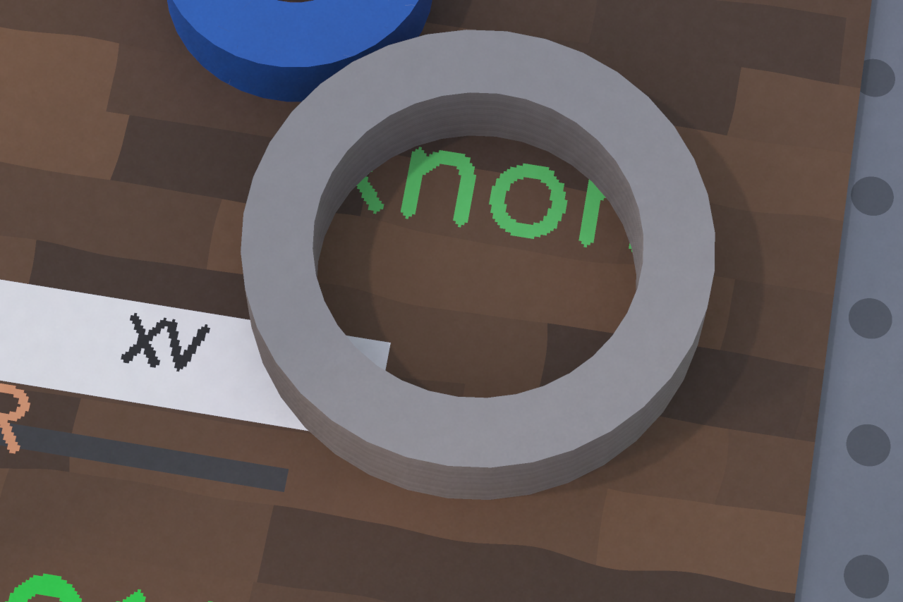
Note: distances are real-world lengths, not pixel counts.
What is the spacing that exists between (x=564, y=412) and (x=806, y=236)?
0.083 metres

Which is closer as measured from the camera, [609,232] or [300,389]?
[300,389]

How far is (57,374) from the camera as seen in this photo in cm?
65.2

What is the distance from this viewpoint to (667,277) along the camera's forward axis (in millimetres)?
636

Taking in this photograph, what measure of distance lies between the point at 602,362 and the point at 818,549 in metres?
0.068

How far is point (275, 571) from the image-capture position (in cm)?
63.5

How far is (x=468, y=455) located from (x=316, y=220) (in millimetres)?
68

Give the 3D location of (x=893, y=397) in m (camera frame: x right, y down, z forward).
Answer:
(0.104, 0.023, 0.654)

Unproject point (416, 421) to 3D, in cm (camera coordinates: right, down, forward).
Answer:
(-0.8, 2.7, 62.3)

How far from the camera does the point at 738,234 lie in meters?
0.666

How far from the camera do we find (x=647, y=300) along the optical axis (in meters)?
0.634

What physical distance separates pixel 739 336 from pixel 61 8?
0.185 m

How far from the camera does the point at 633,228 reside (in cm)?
65.5

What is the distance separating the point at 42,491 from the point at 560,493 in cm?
11.9

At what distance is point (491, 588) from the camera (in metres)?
0.634

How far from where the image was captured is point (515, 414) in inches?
24.55

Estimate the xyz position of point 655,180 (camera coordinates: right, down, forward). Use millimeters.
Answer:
(47, -28, 645)

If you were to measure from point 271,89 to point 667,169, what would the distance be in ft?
0.327

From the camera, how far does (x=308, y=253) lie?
63.7 cm
